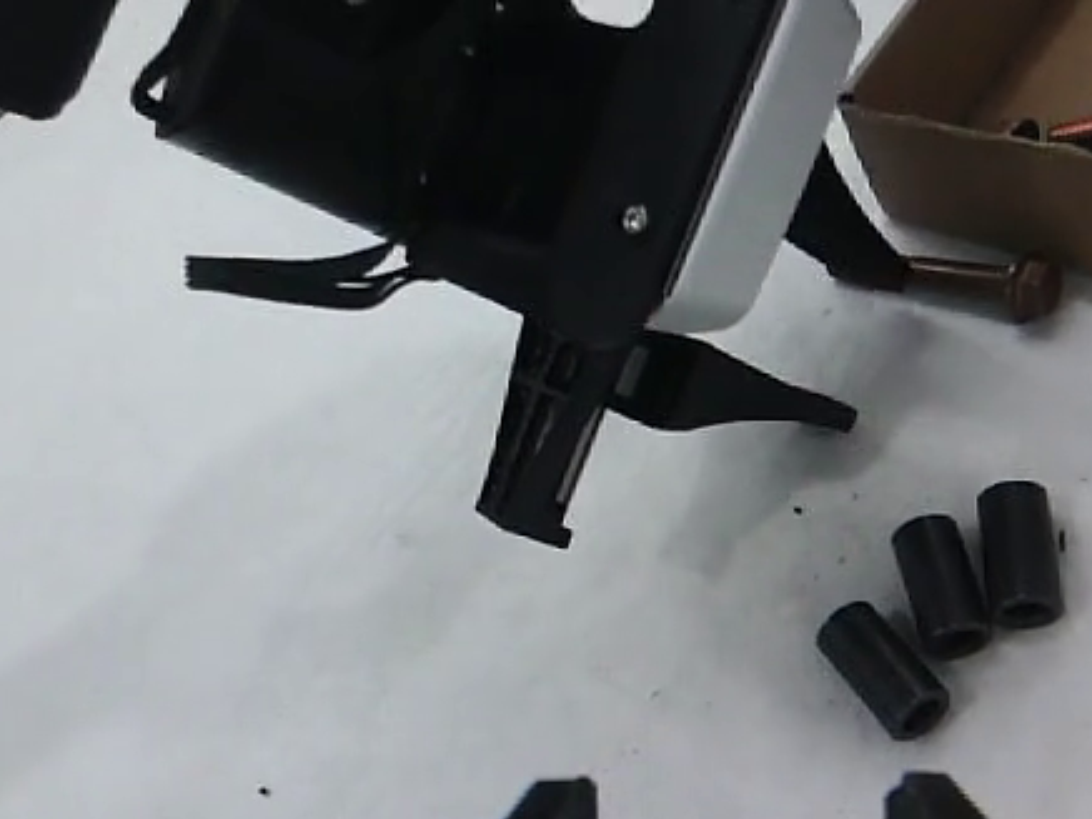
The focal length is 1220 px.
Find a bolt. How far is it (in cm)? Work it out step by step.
Position in the image: (1028, 286)
Edge pixels: (932, 289), (1060, 289)
Span in pixels = 1060 − 932 = 128 px
Physical span ≈ 3.7 cm
Distance = focal length × physical span ÷ span in pixels = 1220 × 3.7 ÷ 128 = 35.3 cm
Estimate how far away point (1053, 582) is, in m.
0.299
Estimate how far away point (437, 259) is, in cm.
25.2
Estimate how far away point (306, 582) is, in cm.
40.8
